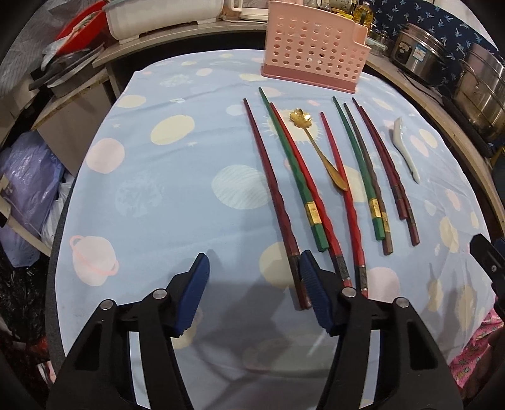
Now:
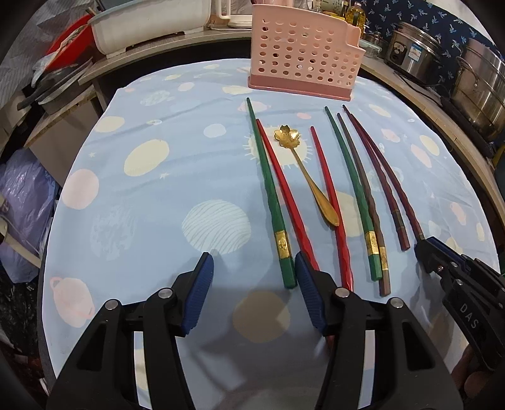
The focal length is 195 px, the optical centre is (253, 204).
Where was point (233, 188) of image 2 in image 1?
[255, 157]
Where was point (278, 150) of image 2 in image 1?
[292, 129]
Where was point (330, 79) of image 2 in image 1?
[337, 73]
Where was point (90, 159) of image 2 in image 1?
[115, 129]
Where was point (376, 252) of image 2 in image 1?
[379, 216]
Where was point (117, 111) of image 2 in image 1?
[137, 91]
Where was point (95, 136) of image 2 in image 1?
[118, 111]
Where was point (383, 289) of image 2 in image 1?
[386, 248]
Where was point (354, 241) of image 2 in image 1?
[360, 206]
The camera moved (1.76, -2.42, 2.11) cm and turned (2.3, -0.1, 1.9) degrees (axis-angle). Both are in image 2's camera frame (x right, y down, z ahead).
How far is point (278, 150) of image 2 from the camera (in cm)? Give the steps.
Same point in image 1: (292, 129)
Lens distortion: too large to triangulate
Depth by eye ≈ 18.8 cm
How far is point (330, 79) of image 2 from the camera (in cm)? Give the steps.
Same point in image 1: (337, 73)
Lens distortion: too large to triangulate
Depth by eye ≈ 25.7 cm
